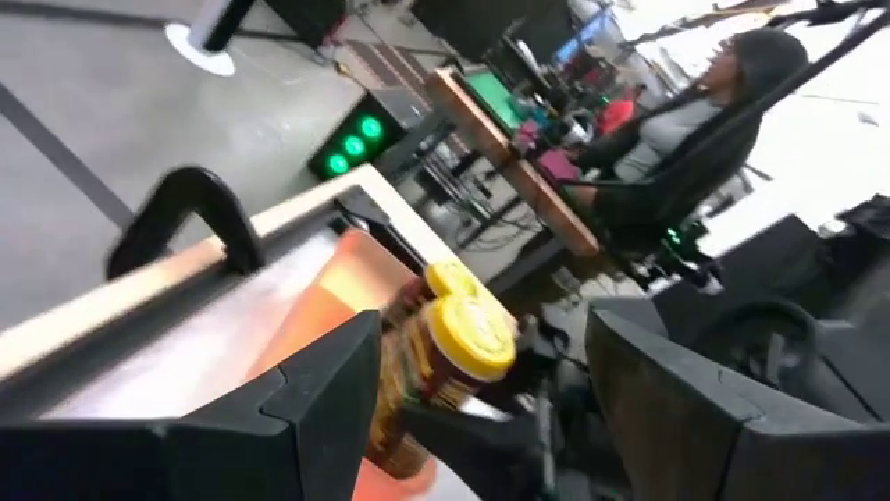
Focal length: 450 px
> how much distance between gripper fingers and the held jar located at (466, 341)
127 mm
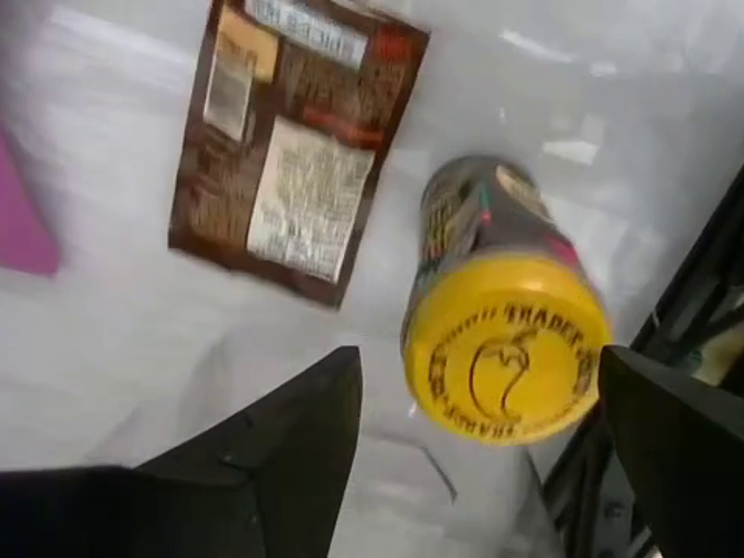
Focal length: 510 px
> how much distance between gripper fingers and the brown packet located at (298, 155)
121 mm
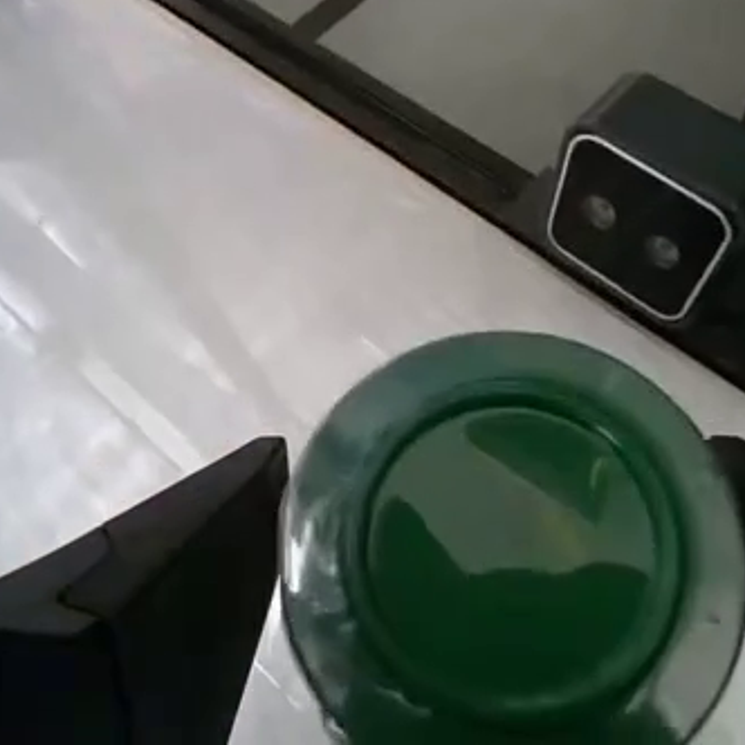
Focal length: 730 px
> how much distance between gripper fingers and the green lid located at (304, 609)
43 mm
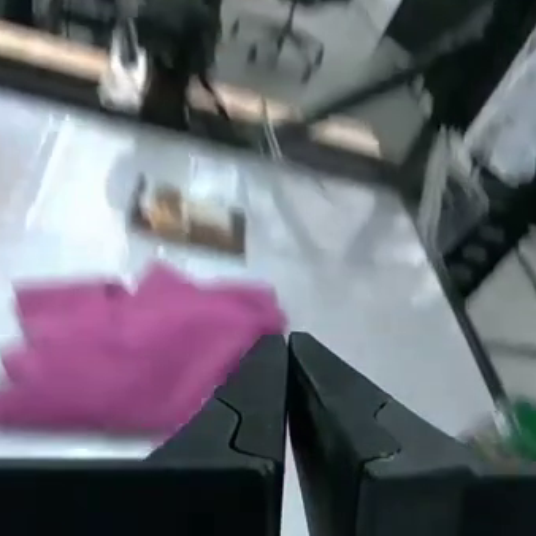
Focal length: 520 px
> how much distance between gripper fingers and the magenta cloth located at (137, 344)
281 mm
